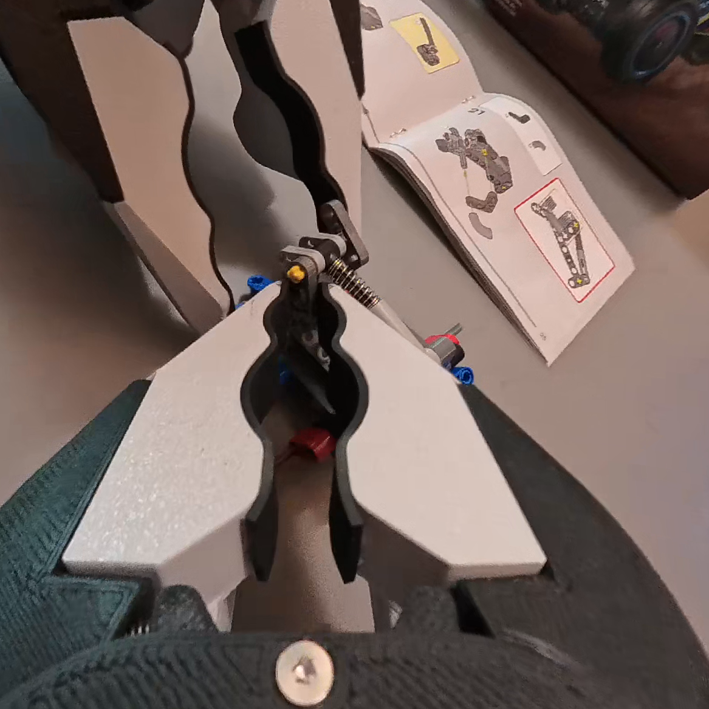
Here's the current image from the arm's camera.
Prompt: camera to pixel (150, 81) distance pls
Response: About 4.5 inches

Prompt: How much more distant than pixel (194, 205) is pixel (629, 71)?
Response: About 6.8 inches

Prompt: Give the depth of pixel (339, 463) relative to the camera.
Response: About 3.1 inches

